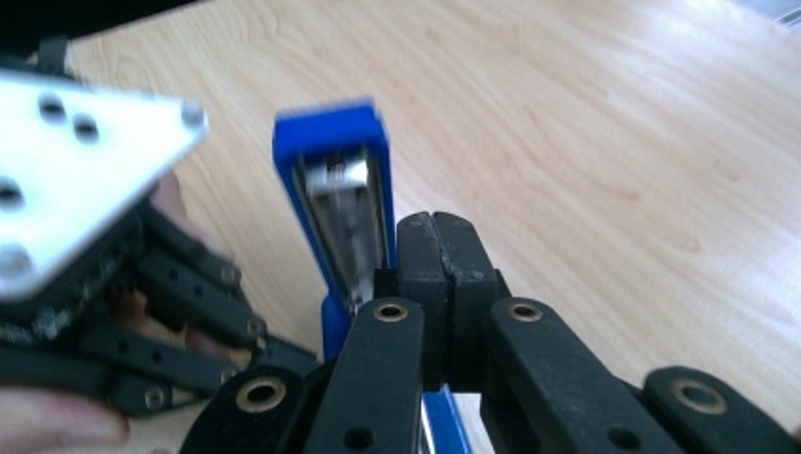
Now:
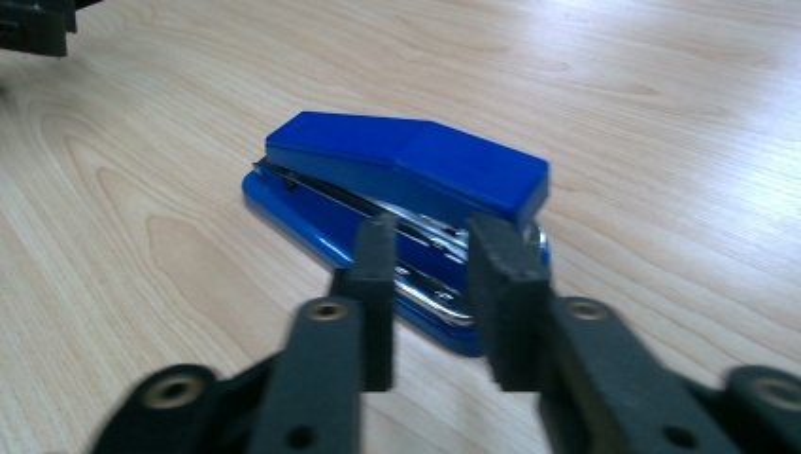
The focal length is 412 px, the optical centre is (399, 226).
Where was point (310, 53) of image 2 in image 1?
[426, 138]
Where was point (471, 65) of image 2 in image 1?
[590, 209]
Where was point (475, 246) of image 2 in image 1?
on the gripper
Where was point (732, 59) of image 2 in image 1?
out of view
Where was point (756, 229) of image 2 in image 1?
out of view
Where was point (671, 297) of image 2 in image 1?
out of view
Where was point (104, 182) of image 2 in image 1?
hidden
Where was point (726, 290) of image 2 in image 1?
out of view
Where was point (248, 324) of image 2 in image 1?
out of view
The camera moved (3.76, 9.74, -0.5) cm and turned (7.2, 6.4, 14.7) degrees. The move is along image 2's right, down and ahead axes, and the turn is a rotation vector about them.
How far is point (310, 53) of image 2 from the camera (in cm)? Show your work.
Match in image 1: (426, 138)
Lens distortion: small
Without the rotation = (426, 138) rotated by (-7.2, -6.4, -14.7) degrees = (364, 192)
Parallax in y = 192 - 53 = 139 px
Pixels from centre = 192 - 226 = -34 px
Depth = (focal length * move down - pixels from centre * move ahead) / parallax = (412 * 9.74 - (-34) * (-0.5)) / 139 = (4012.88 - 17) / 139 = 3995.88 / 139 = 28.7 cm
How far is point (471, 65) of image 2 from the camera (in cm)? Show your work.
Match in image 1: (590, 209)
Lens distortion: small
Without the rotation = (590, 209) rotated by (-7.2, -6.4, -14.7) degrees = (533, 220)
Parallax in y = 220 - 65 = 155 px
Pixels from centre = 220 - 226 = -6 px
Depth = (focal length * move down - pixels from centre * move ahead) / parallax = (412 * 9.74 - (-6) * (-0.5)) / 155 = (4012.88 - 3) / 155 = 4009.88 / 155 = 25.9 cm
